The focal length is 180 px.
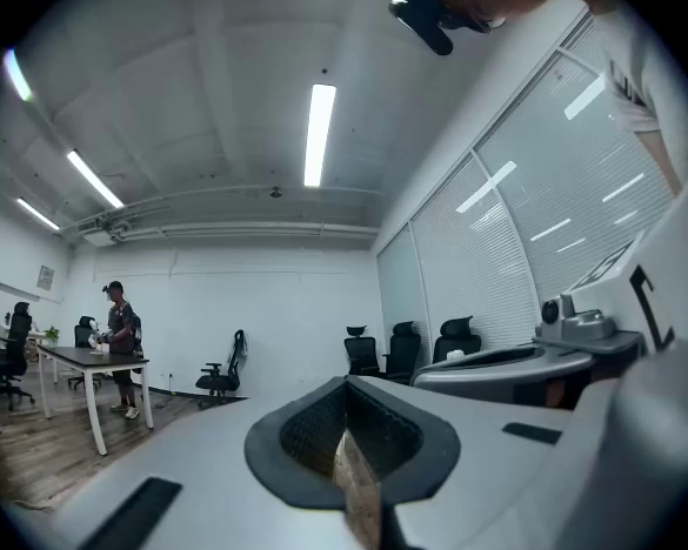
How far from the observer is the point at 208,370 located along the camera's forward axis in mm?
1648

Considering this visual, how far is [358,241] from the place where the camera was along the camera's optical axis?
3377 mm

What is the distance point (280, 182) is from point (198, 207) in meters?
1.658

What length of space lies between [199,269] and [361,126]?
340.1 cm

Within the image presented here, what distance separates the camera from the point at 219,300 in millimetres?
2503

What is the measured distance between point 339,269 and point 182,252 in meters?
2.962

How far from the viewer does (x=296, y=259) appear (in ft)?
9.930

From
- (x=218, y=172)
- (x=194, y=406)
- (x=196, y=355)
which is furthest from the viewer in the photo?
(x=218, y=172)

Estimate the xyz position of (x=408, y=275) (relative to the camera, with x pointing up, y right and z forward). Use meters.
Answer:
(-0.003, 0.790, 2.099)

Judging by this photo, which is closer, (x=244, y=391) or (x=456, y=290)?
(x=456, y=290)

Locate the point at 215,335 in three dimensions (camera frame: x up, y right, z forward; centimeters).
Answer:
(-93.0, -200.5, 231.0)

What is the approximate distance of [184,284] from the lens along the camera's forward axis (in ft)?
7.964

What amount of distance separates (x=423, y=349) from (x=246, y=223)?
2909 millimetres

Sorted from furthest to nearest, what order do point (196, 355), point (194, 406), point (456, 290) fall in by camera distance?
point (196, 355) > point (194, 406) > point (456, 290)

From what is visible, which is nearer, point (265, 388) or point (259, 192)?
point (265, 388)

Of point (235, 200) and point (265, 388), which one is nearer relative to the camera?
point (265, 388)

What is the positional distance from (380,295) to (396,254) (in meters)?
0.856

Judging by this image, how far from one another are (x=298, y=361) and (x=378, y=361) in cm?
124.2

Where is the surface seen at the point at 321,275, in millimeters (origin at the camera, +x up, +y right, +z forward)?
(-9, -381, 3001)

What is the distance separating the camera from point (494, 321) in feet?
3.248

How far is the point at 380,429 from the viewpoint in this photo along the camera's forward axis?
0.259ft

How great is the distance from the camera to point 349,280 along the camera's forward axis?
3.062 metres

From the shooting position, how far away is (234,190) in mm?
2570
